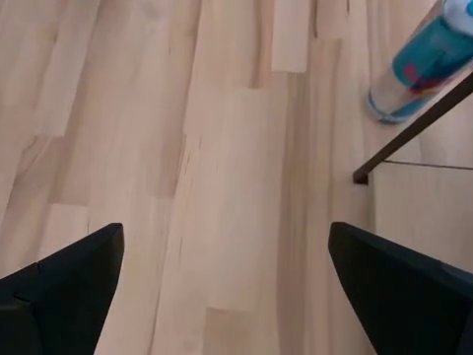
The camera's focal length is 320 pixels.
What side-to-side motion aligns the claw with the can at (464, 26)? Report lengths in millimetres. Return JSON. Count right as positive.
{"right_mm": 176}
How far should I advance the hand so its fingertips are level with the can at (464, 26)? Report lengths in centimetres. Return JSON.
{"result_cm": 15.1}
